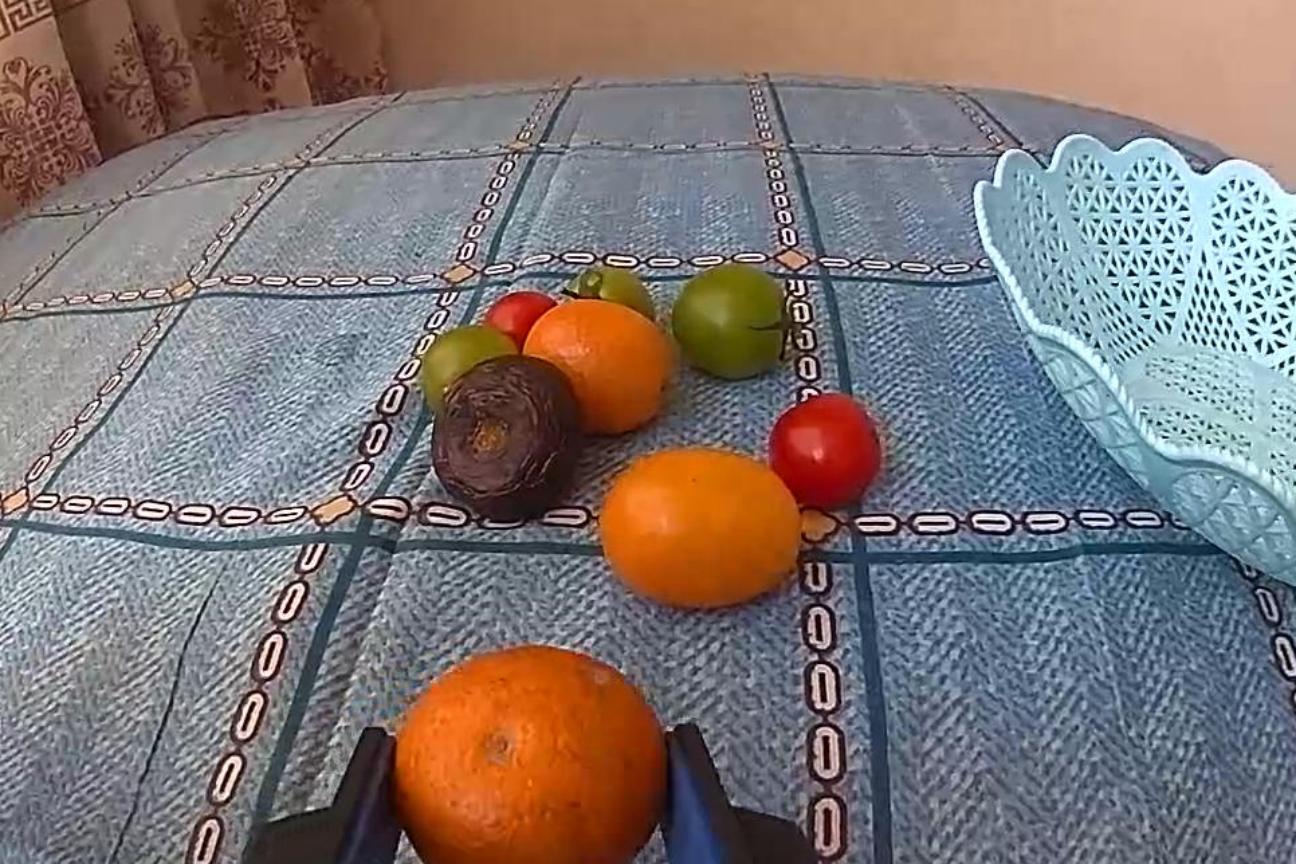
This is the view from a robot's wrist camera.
Stretching a string straight from the camera to each, which of the red tomato @ (824,443) or the oval orange fruit @ (526,776) needs more string?
Answer:
the red tomato
Does `assert z(the dark brown fruit @ (505,424)) <= z(the oval orange fruit @ (526,776))` pass, with z the distance along the camera's optical axis?
Answer:
no
Which side of the oval orange fruit @ (526,776), right or left from the camera's view, is farther from the red tomato @ (824,443) for a hand to reach in?
Answer:
left
If the arm picks up the oval orange fruit @ (526,776) and sets it down on the red tomato @ (824,443), is its sideways motion in the image rightward?
Answer:
yes
